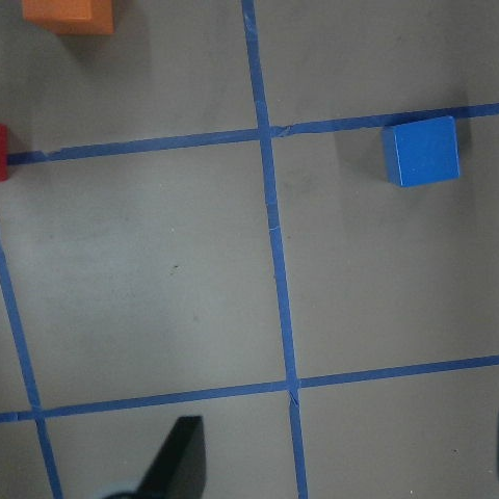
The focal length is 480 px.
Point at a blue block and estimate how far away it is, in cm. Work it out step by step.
Position in the image: (419, 148)
Endpoints: (386, 158), (456, 146)
Size in pixels = √((456 − 386)² + (158 − 146)²) = 71 px
Actual size ≈ 5.7 cm
Distance = focal length × actual size ÷ size in pixels = 480 × 5.7 ÷ 71 = 38.5 cm
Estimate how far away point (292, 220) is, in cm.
43.7
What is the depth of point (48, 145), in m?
0.411
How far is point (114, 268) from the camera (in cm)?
43.8
